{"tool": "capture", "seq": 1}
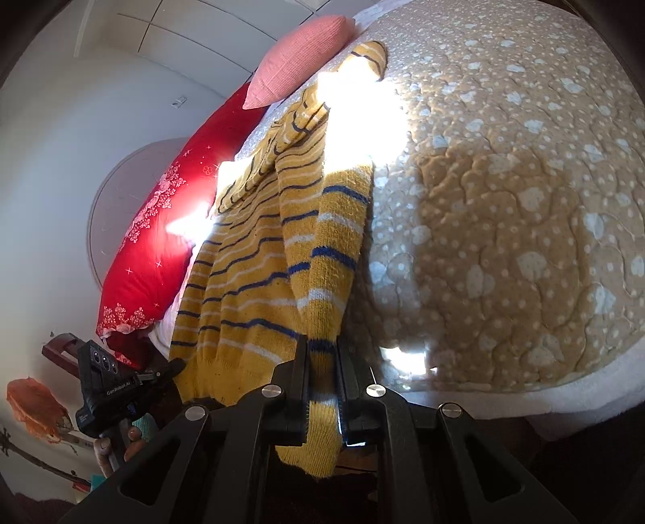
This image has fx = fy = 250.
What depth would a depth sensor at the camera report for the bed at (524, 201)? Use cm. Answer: 7.7
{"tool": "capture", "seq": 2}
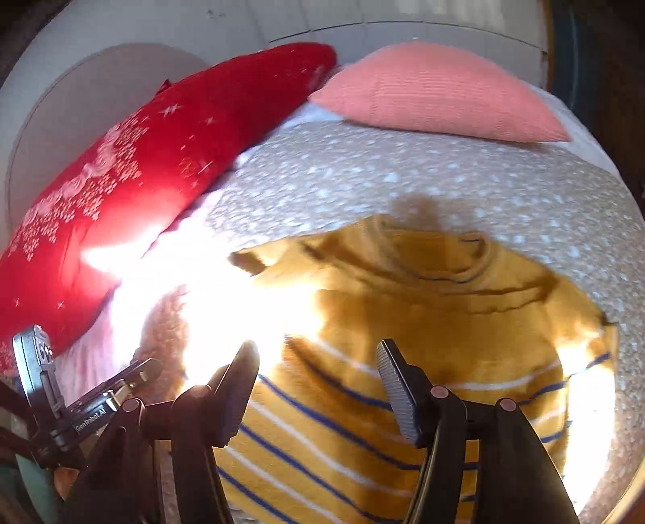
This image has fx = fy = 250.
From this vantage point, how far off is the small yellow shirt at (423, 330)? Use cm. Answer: 16.9
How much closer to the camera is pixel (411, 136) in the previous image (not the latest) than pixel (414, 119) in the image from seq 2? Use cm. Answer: 15.9
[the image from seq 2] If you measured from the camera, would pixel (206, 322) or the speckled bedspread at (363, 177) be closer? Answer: pixel (206, 322)
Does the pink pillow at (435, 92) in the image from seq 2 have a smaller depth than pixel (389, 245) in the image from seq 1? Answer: No.
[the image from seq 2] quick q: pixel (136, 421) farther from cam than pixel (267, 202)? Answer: No.
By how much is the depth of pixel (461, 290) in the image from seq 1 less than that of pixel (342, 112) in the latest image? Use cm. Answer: 23.9
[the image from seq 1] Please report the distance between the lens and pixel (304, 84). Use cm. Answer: 53.0
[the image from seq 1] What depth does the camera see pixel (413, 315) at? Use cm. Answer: 11.2
